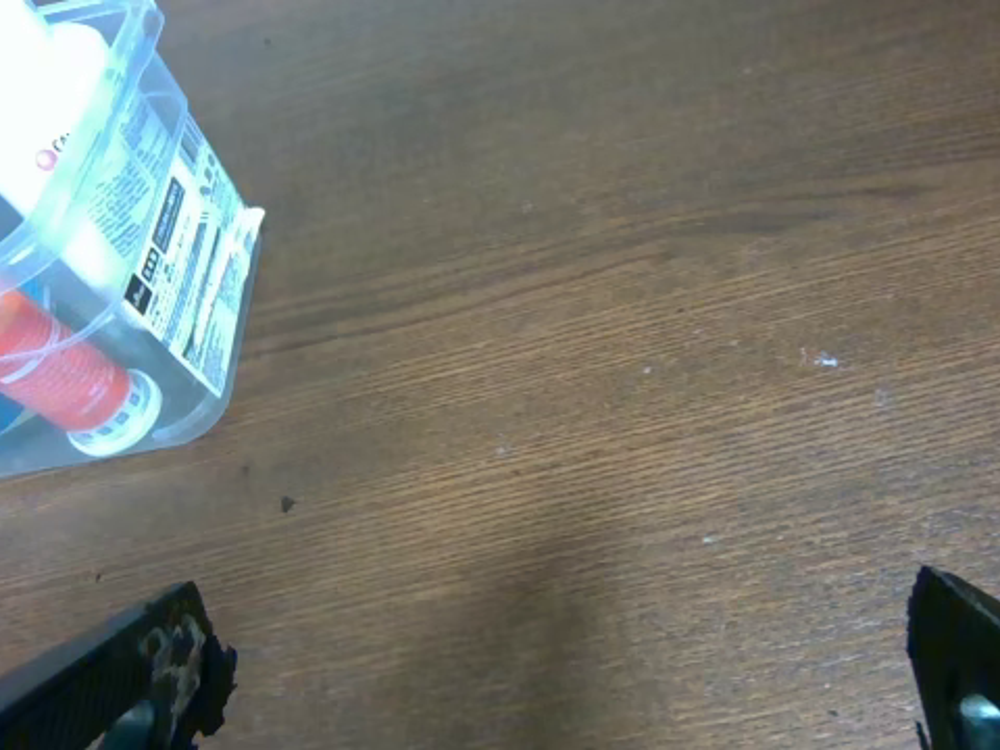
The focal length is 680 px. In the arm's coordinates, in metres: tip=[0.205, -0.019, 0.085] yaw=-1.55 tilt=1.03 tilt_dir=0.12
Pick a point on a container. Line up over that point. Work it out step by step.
Container: at (146, 309)
Where the gripper would land: (593, 715)
Error right in the image ≈ -0.123 m
Error up in the image ≈ 0.105 m
Image right, in the arm's axes = (cos(yaw), sin(yaw)) = (cos(-1.55), sin(-1.55)) = (0.021, -1.000)
Image up, in the arm's axes = (-sin(yaw), cos(yaw)) = (1.000, 0.021)
Move = error right × image right + error up × image up = -0.123 × (0.021, -1.000) + 0.105 × (1.000, 0.021) = (0.102, 0.125) m
New position = tip + move = (0.205, -0.019) + (0.102, 0.125) = (0.307, 0.106) m
Length of the move = √(0.102² + 0.125²) = 0.161 m
Already lined up (within 0.02 m)? 0.161 ≥ 0.02, so no
